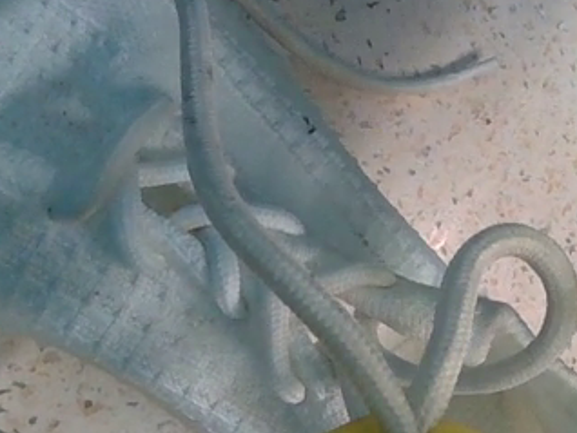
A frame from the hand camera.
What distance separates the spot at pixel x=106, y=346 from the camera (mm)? approx. 139 millimetres
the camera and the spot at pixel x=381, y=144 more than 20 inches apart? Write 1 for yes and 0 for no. 0
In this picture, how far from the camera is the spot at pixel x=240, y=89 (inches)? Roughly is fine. approx. 6 inches
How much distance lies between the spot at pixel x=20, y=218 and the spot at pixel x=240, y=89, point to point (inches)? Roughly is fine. approx. 2 inches
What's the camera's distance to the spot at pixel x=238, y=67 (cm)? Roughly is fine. approx. 16 centimetres
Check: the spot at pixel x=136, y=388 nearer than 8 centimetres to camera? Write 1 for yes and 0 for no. 0
